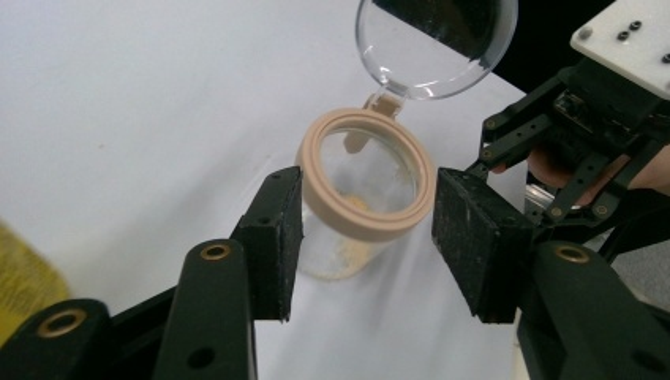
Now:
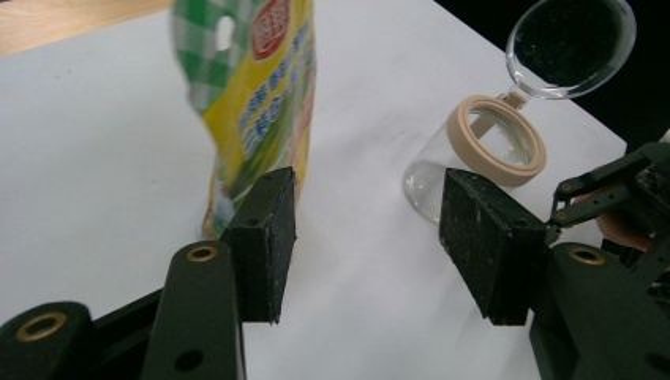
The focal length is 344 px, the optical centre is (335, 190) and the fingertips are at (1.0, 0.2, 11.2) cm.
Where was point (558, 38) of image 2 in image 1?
[423, 16]
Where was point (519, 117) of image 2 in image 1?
[395, 130]
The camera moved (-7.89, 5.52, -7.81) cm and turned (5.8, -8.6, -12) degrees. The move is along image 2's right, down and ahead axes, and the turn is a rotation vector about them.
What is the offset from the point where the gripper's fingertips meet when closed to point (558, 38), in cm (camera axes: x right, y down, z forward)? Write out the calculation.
In image 1: (423, 16)
Lens distortion: small
Without the rotation = (423, 16) rotated by (-5.8, 8.6, 12) degrees = (507, 76)
Disparity in x = 507 - 558 = -51 px
Pixels from centre = 507 - 335 = 172 px
Depth = (focal length * move right - pixels from centre * move ahead) / disparity = (344 * (-7.89) - 172 * (-7.81)) / (-51) = (-2714.16 - (-1343.32)) / (-51) = -1370.84 / (-51) = 26.9 cm
Right of the camera ~ 17.7 cm
Down from the camera ~ -12.0 cm
From the fingertips = (right, down, depth) - fingertips = (17.7, -12.0, 26.9) - (1.0, 0.2, 11.2) = (16.7, -12.2, 15.7) cm
Between the fingers? no
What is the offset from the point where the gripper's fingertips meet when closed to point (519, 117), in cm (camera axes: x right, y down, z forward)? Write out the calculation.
In image 1: (395, 130)
Lens distortion: small
Without the rotation = (395, 130) rotated by (-5.8, 8.6, 12) degrees = (457, 183)
Disparity in y = 183 - 117 = 66 px
Pixels from centre = 183 - 190 = -7 px
Depth = (focal length * move down - pixels from centre * move ahead) / disparity = (344 * 5.52 - (-7) * (-7.81)) / 66 = (1898.88 - 54.67) / 66 = 1844.21 / 66 = 27.9 cm
Right of the camera = (x - centre x) * depth / focal length = (519 - 335) * 27.9 / 344 = 14.9 cm
Down from the camera = (y - centre y) * depth / focal length = (117 - 190) * 27.9 / 344 = -5.9 cm
From the fingertips = (right, down, depth) - fingertips = (14.9, -5.9, 27.9) - (1.0, 0.2, 11.2) = (13.9, -6.1, 16.7) cm
Between the fingers? no
